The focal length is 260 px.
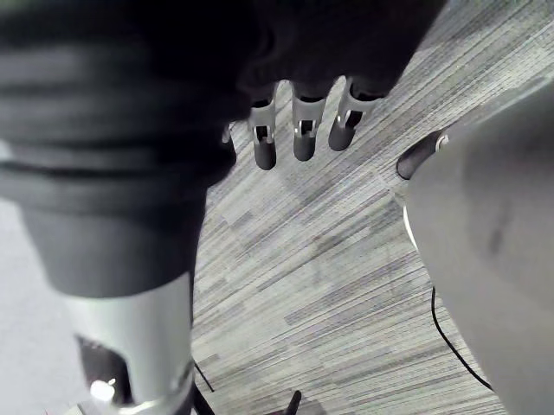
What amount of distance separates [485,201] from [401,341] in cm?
65.9

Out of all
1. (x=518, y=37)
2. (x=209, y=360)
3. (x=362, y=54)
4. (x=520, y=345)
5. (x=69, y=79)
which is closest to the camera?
(x=69, y=79)

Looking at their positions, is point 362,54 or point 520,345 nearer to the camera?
point 362,54

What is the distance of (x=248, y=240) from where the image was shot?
801 millimetres

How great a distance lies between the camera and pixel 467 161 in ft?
0.44

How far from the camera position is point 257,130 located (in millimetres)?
142

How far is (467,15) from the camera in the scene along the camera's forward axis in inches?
18.22

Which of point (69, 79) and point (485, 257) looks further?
point (485, 257)

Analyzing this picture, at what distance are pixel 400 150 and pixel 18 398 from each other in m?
1.16

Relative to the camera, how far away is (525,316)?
0.339 ft

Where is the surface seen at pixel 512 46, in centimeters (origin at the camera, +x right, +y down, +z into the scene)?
(42.5, -30.2, 44.3)

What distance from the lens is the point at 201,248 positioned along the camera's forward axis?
0.91 metres

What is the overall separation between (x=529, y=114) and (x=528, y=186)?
36 millimetres

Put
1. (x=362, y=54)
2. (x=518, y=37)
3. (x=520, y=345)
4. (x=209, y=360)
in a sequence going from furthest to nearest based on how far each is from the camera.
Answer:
(x=209, y=360) → (x=518, y=37) → (x=520, y=345) → (x=362, y=54)

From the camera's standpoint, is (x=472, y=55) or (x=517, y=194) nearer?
(x=517, y=194)

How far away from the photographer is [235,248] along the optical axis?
83.0cm

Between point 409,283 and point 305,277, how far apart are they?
0.850ft

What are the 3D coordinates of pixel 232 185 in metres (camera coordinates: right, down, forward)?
(-0.113, -0.099, 0.788)

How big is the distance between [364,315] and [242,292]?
1.242 feet

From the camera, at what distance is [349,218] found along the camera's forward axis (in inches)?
25.44

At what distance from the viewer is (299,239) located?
720 mm

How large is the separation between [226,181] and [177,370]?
74.7 centimetres

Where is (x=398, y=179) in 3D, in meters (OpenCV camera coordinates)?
(0.285, -0.086, 0.578)
